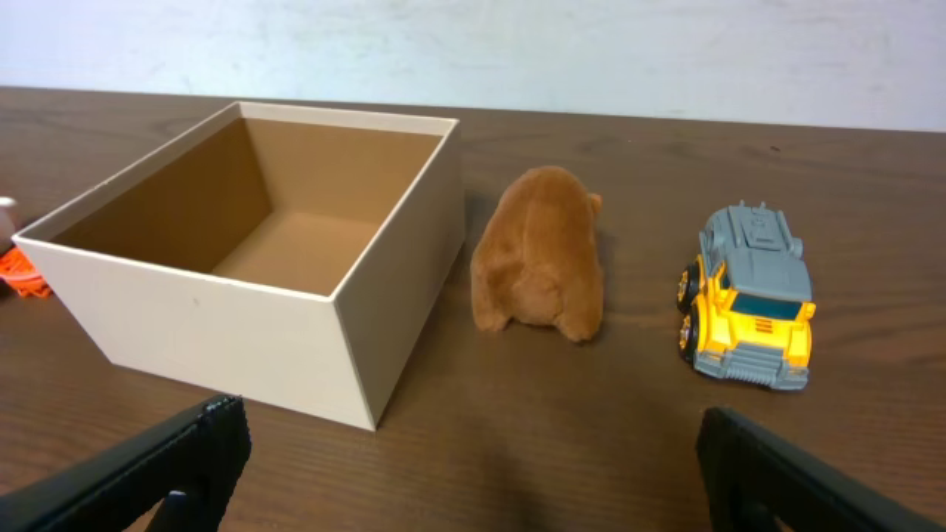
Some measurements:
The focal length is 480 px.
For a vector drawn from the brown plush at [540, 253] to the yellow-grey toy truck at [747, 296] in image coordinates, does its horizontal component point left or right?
right
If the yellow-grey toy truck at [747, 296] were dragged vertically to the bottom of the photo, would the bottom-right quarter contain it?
yes
